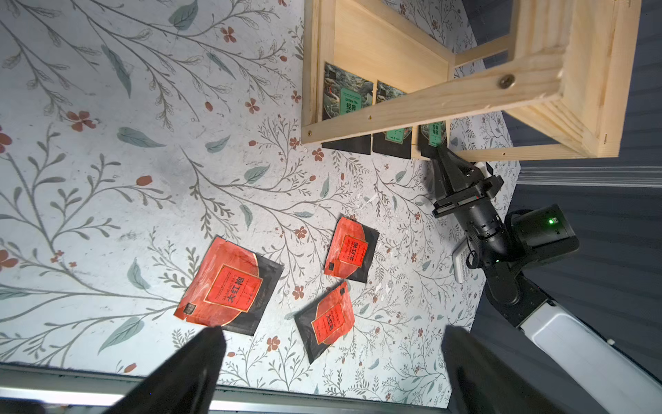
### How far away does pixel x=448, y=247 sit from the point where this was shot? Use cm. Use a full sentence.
The depth of pixel x=448, y=247 is 51.9 cm.

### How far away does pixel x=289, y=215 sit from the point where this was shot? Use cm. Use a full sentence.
The depth of pixel x=289, y=215 is 28.2 cm.

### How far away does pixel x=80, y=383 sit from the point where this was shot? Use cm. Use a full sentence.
The depth of pixel x=80, y=383 is 18.7 cm.

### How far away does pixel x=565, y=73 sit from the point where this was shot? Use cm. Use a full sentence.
The depth of pixel x=565, y=73 is 10.1 cm.

